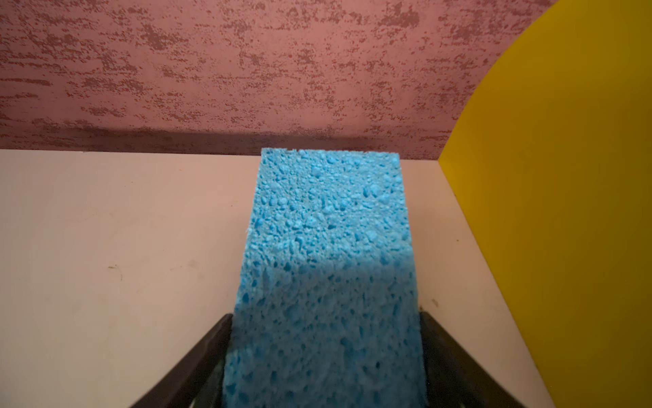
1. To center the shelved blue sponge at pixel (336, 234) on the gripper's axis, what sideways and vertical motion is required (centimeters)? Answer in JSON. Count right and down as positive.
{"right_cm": 0.5, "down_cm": -3.3}
